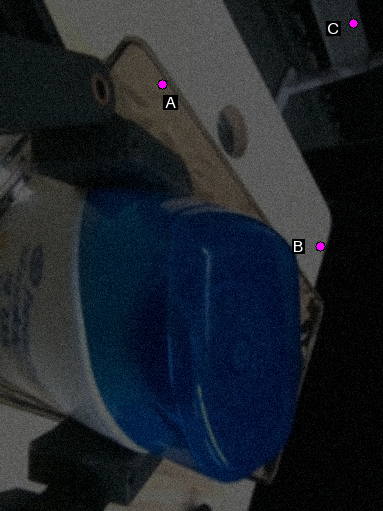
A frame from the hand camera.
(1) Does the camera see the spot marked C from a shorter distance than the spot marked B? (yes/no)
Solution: no
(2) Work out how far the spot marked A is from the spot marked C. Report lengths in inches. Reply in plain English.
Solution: Straight-line distance, the spot marked A to the spot marked C: 61.6 inches.
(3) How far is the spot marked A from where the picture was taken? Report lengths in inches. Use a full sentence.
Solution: The estimated depth of the spot marked A from the camera is 6.8 inches.
